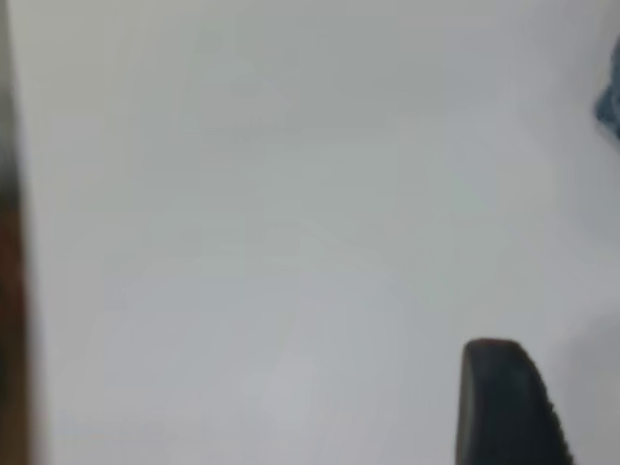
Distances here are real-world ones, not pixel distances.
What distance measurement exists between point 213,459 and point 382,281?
0.12 meters

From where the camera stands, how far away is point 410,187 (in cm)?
43.1

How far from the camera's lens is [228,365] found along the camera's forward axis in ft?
1.53

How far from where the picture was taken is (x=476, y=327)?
0.41m

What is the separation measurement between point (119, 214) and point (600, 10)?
262 mm

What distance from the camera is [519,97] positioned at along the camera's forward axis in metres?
0.41

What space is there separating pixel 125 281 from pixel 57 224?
2.24 inches

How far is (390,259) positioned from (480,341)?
0.06 m

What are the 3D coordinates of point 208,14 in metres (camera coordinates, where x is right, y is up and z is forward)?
(-0.053, 0.114, 0.490)

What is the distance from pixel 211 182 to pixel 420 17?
0.438 ft

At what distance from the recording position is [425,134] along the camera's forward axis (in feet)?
1.41

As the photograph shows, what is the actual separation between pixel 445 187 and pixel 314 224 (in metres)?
0.07

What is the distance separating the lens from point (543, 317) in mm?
400

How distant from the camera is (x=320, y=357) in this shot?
44.4cm

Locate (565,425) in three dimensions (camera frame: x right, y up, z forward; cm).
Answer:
(10.5, -7.9, 39.2)

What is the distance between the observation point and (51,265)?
1.706 feet

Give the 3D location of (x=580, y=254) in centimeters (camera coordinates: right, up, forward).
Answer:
(11.3, -0.9, 39.6)

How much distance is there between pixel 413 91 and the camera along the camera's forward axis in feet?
1.43
